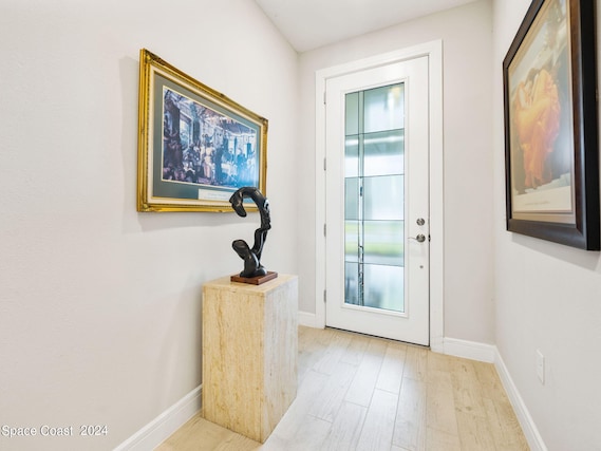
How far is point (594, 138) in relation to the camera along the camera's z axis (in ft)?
2.74

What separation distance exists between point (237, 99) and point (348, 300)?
190 cm

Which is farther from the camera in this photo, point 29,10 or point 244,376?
point 244,376

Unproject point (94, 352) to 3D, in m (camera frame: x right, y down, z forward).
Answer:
(-0.79, 0.49, 1.06)

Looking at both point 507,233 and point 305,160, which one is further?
point 305,160

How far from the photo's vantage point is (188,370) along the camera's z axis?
4.87ft

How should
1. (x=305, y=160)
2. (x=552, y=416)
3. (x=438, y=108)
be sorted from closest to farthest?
(x=552, y=416) < (x=438, y=108) < (x=305, y=160)

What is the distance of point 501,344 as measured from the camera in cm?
189

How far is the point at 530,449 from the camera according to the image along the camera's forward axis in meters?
1.28

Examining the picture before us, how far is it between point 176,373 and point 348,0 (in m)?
2.72

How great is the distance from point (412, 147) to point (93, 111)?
212cm

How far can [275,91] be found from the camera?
92.8 inches

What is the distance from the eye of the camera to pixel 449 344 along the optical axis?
2.19 m

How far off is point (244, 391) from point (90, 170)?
3.89ft

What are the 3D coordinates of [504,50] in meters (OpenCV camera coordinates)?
(1.28, -1.10, 1.77)

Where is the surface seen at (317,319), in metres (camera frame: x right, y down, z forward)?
(0.16, 0.90, 2.66)

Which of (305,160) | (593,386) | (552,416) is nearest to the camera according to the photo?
(593,386)

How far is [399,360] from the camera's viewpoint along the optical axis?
2077 mm

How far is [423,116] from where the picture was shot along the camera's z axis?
7.44 ft

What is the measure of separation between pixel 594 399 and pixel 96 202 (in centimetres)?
178

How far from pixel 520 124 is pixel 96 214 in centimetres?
201

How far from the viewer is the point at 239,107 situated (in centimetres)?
186

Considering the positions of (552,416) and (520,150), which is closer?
(552,416)
